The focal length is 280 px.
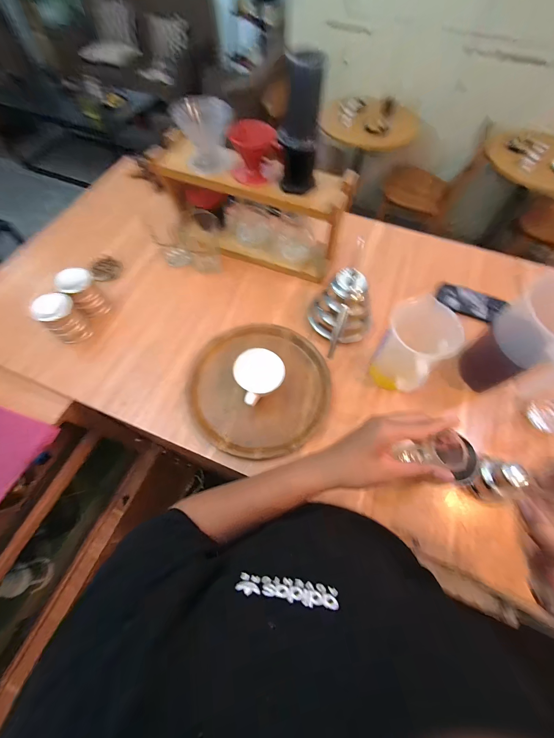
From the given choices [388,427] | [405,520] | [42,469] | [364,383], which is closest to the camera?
[388,427]

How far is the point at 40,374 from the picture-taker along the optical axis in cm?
60.2

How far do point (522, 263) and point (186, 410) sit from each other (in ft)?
3.136

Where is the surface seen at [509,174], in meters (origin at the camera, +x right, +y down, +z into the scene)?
(1.332, -1.116, 1.615)

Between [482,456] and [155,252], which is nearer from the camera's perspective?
[482,456]

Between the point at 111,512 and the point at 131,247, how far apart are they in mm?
801

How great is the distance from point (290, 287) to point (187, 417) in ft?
1.313

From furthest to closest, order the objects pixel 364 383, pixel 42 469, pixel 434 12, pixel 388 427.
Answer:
1. pixel 434 12
2. pixel 42 469
3. pixel 364 383
4. pixel 388 427

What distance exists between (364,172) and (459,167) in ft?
2.026

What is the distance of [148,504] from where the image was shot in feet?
3.223

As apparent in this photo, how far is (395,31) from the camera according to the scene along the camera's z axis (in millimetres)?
1637

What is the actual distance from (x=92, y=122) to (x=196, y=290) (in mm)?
2316

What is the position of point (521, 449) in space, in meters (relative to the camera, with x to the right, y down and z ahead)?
(0.460, 0.151, 0.530)

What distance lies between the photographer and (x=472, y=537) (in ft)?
1.551

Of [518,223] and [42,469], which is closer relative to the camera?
[42,469]

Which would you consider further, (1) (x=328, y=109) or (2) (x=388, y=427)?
(1) (x=328, y=109)

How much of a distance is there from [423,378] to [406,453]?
0.139 m

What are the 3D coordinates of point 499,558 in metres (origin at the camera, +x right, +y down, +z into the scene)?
(0.358, 0.306, 0.453)

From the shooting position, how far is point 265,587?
21.9 centimetres

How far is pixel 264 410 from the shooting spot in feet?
1.877

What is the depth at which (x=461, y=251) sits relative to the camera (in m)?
0.803

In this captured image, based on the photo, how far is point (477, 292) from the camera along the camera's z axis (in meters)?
0.711

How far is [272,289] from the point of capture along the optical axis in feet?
2.357
